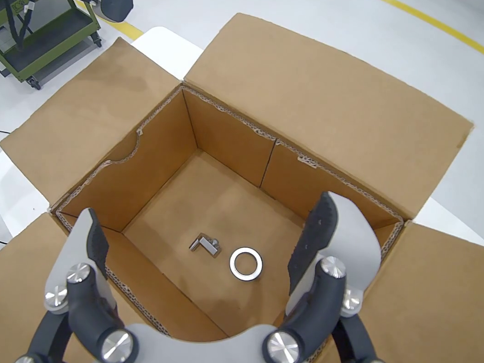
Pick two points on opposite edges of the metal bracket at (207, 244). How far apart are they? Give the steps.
Real size ≈ 4.6 cm
Edge pixels: (193, 241), (220, 248)
Size in pixels = √((220 - 193)² + (248 - 241)²) = 28 px
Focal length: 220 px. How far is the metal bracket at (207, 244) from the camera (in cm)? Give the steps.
Distance from the camera = focal length × real size / size in pixels = 220 × 4.6 / 28 = 36.1 cm
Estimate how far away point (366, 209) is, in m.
0.230
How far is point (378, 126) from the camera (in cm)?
22.1
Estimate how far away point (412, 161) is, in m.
0.206
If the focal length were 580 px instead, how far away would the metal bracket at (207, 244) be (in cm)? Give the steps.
Distance from the camera = focal length × real size / size in pixels = 580 × 4.6 / 28 = 95.3 cm
